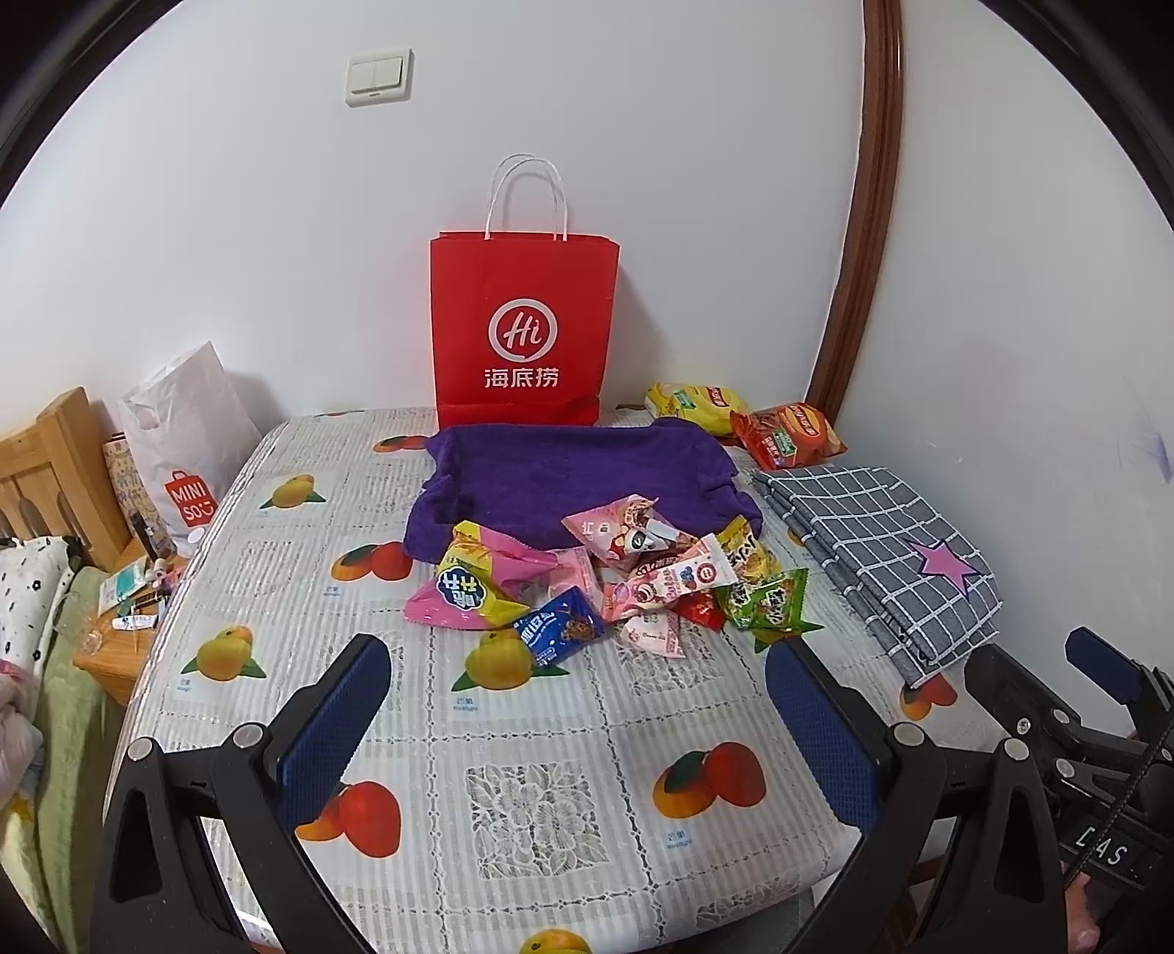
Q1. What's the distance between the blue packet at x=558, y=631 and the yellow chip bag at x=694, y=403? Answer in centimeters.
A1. about 44.9 cm

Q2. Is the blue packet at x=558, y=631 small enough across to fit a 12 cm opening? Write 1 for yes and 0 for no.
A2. 1

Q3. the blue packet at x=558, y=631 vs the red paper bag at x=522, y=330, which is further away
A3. the red paper bag

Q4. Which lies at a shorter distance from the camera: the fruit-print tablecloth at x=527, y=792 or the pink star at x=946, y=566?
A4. the fruit-print tablecloth

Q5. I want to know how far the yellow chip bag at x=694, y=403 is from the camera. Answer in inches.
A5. about 25.7 in

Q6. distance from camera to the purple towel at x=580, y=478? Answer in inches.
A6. about 21.1 in

